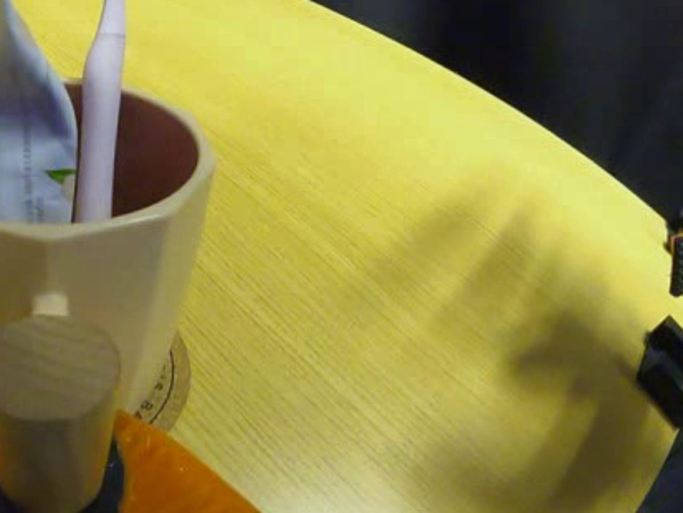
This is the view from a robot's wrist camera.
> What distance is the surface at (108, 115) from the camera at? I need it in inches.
About 4.5 inches from the camera.
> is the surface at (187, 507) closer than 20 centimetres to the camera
yes
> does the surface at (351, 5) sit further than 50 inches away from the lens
no
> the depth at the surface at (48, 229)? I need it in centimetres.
Roughly 8.5 centimetres from the viewpoint.
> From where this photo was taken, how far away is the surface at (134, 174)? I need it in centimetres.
Looks like 14.9 centimetres.
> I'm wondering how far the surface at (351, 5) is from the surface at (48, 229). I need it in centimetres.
Looks like 81.8 centimetres.
